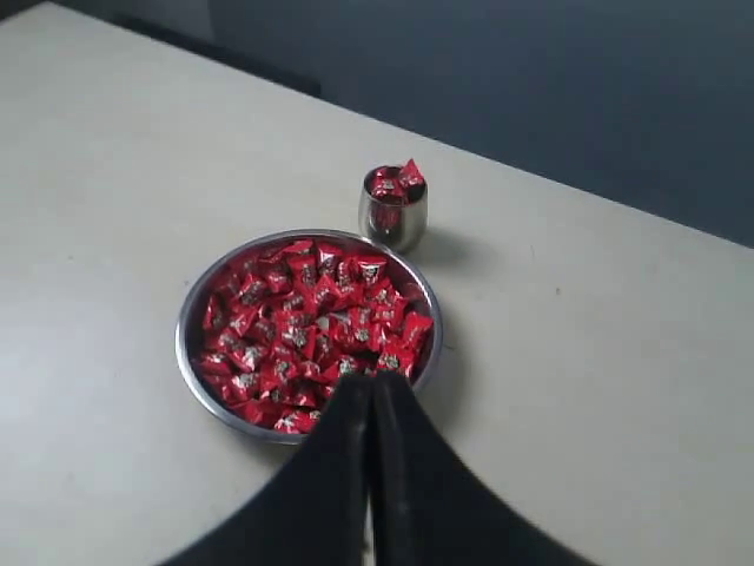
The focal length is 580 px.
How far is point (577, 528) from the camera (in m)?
0.439
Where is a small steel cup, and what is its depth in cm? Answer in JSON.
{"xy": [396, 226], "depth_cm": 58.9}
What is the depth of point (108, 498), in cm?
43.9
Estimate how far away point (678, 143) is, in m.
0.869
